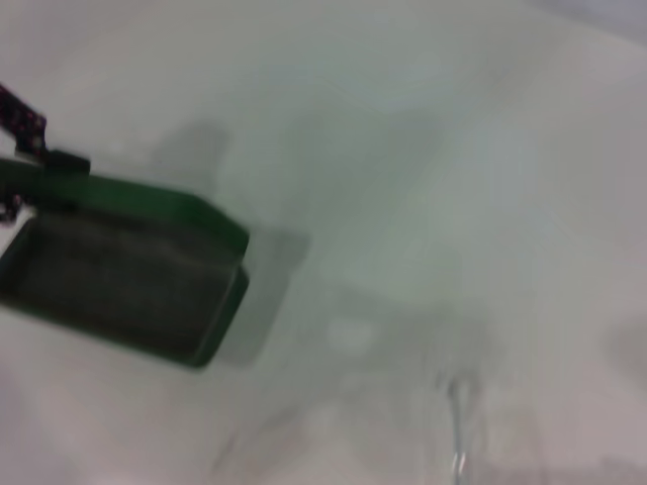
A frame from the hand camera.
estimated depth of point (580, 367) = 0.306 metres
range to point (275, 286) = 0.380 metres
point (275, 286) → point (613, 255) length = 0.194 metres
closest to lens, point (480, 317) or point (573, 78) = Point (480, 317)
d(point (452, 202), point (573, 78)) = 0.124 metres
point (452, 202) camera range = 0.380 metres
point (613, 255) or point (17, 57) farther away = Point (17, 57)
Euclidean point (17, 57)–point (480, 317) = 0.523 metres
